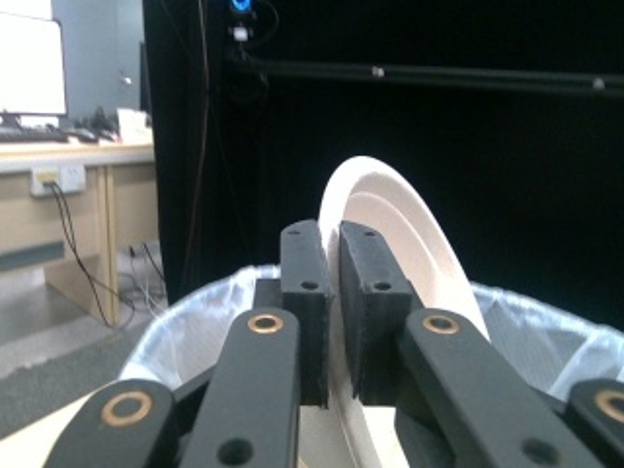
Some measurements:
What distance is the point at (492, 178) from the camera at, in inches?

41.0 inches

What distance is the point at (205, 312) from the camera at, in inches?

8.1 inches

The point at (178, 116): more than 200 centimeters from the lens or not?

no

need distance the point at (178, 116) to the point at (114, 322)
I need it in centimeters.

87.7 centimeters

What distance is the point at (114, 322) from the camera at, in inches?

64.3 inches

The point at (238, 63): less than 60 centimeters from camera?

no

